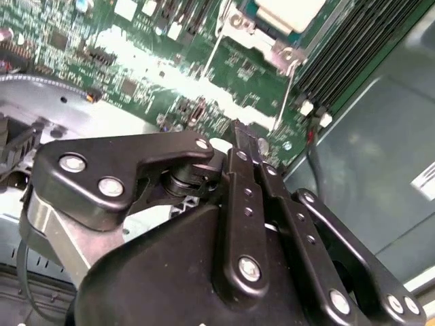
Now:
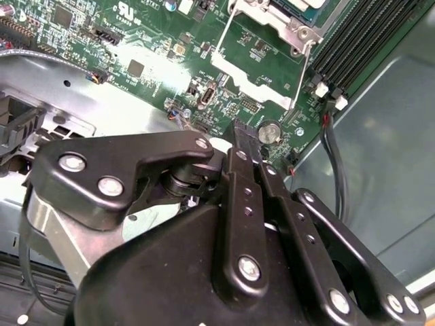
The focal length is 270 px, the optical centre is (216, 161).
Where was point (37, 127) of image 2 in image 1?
[34, 144]
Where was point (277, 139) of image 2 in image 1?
[266, 153]
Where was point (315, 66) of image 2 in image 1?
[300, 85]
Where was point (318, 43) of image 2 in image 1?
[302, 64]
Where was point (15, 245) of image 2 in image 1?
[13, 256]
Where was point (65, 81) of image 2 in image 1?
[62, 98]
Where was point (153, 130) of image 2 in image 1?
hidden
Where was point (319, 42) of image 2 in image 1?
[303, 63]
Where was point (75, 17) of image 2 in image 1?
[70, 41]
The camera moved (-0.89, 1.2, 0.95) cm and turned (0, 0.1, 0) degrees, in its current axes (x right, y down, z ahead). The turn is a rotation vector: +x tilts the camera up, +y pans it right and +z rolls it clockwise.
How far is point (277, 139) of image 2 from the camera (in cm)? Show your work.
Same point in image 1: (266, 153)
Lens distortion: small
Without the rotation = (266, 153) rotated by (0, -0.1, 0) degrees = (266, 153)
Disparity in y = 153 − 139 = 14 px
Pixels from centre = 153 − 161 = -8 px
Depth = (focal length × move down − pixels from centre × move ahead) ÷ disparity = (270 × 1.2 − (-8) × 0.95) ÷ 14 = (324 − (-7.6)) ÷ 14 = 331.6 ÷ 14 = 23.7 cm
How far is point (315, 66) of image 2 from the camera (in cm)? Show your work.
Same point in image 1: (300, 85)
Lens distortion: small
Without the rotation = (300, 85) rotated by (0, -0.1, 0) degrees = (299, 85)
Disparity in y = 85 − 66 = 19 px
Pixels from centre = 85 − 161 = -76 px
Depth = (focal length × move down − pixels from centre × move ahead) ÷ disparity = (270 × 1.2 − (-76) × 0.95) ÷ 19 = (324 − (-72.2)) ÷ 19 = 396.2 ÷ 19 = 20.9 cm
